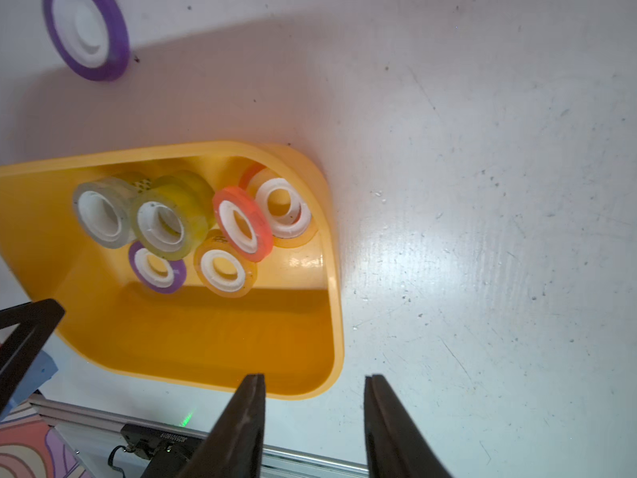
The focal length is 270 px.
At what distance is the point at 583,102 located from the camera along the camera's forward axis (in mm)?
136

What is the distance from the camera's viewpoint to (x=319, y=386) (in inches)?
6.97

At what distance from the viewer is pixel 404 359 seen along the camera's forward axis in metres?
0.24

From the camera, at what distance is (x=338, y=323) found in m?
0.15

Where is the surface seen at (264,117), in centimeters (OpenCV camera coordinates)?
(-3.6, -7.5, 17.7)

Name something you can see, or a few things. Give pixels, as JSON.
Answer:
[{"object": "transparent tape", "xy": [103, 215]}]

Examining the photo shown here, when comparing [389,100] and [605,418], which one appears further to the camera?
[605,418]

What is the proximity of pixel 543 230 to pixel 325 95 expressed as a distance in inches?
6.17

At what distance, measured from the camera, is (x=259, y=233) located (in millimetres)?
178

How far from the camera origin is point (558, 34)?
12.8cm

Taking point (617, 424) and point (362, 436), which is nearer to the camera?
point (617, 424)

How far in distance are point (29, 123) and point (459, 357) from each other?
401mm

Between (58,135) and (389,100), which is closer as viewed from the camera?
(389,100)

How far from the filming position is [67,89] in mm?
203

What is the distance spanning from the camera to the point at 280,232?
0.611 ft

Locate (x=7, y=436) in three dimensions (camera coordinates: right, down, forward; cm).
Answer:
(-53.5, 31.7, 46.5)

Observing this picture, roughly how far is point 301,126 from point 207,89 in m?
0.07

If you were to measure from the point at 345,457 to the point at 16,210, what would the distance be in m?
0.39
